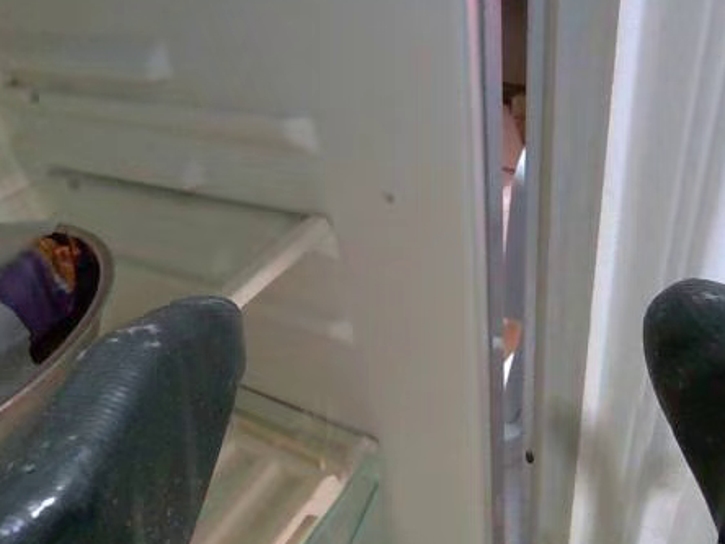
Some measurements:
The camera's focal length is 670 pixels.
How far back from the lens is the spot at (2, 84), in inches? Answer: about 17.1 inches
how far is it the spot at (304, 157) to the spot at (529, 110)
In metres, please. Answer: about 0.125 metres
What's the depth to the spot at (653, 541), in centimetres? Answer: about 31.5 centimetres
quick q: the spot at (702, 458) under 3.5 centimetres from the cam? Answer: no
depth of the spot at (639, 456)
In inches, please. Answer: about 12.1 inches
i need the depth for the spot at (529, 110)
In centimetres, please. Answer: about 25.4 centimetres
